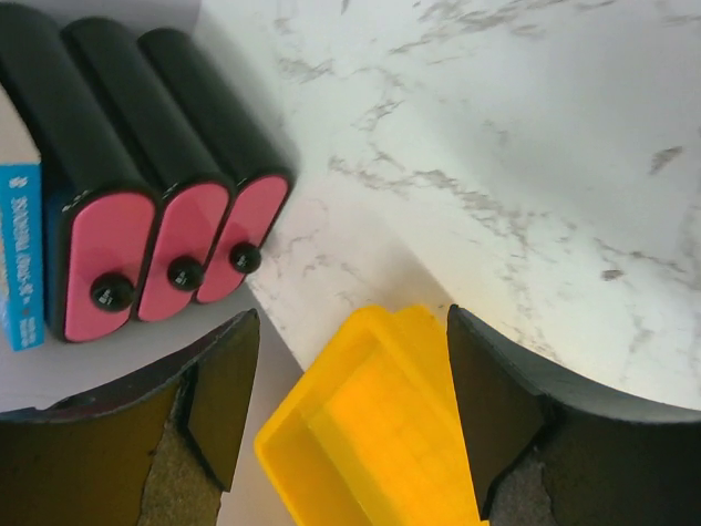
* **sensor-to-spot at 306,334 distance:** 42.6 cm
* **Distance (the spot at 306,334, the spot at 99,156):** 23.4 cm
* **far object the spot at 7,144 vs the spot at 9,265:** The spot at 9,265
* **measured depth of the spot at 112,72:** 33.6 cm
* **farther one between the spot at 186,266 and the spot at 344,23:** The spot at 186,266
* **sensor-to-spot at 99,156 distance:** 27.9 cm
